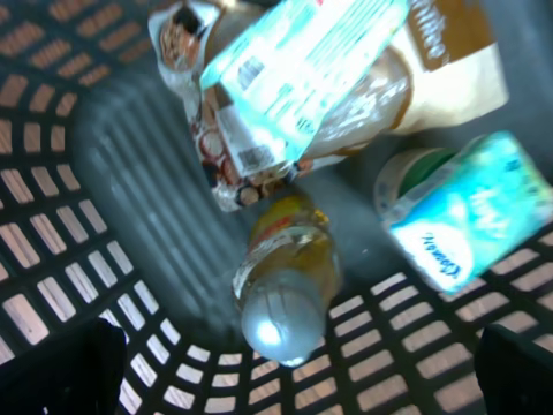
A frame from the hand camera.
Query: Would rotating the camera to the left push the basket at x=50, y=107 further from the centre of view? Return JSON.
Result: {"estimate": "no"}
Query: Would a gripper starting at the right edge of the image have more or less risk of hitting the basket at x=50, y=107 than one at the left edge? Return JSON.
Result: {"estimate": "less"}
